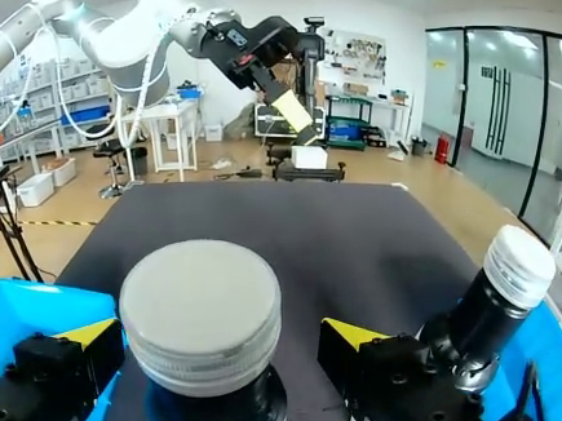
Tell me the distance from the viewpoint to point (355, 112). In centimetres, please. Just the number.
396.3

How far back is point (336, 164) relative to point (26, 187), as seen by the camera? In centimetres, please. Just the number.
134.9

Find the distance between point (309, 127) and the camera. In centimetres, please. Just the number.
27.1

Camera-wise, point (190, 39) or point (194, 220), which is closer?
point (190, 39)

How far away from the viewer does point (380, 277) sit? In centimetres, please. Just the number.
36.3

